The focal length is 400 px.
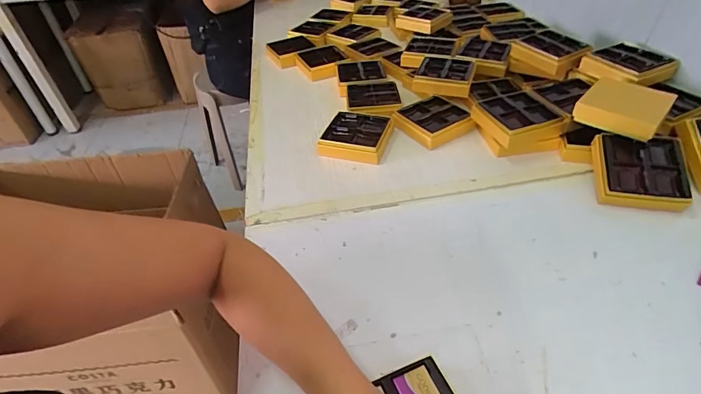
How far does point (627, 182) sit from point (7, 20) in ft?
8.649

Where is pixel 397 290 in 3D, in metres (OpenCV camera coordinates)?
(0.051, 0.102, 0.439)

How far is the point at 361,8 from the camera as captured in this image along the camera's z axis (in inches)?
44.30

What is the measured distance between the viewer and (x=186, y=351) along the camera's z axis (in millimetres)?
838

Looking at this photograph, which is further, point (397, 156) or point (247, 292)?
point (397, 156)

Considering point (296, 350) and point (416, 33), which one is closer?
point (296, 350)

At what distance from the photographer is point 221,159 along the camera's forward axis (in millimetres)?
2009

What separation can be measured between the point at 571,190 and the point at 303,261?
1.252 feet

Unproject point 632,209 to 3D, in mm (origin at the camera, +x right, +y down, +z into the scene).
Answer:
(367, 16, 516)

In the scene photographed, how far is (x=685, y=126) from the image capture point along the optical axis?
530 millimetres

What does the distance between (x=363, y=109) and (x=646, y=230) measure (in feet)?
1.455

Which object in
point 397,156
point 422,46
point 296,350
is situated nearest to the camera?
point 296,350

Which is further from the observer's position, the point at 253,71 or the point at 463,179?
the point at 253,71

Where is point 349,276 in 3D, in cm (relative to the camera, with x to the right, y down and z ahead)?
(-0.1, 9.1, 46.1)

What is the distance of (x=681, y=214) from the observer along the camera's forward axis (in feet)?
1.641

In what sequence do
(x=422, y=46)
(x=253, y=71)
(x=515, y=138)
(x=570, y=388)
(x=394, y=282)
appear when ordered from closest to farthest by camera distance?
(x=570, y=388) < (x=394, y=282) < (x=515, y=138) < (x=422, y=46) < (x=253, y=71)

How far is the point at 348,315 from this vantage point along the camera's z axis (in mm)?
422

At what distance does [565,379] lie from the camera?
0.366 metres

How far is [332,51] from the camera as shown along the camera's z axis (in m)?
0.916

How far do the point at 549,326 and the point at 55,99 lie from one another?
2.732 m

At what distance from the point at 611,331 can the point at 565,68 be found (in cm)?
47.1

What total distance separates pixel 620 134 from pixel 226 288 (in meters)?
0.541

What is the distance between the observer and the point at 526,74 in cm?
75.6
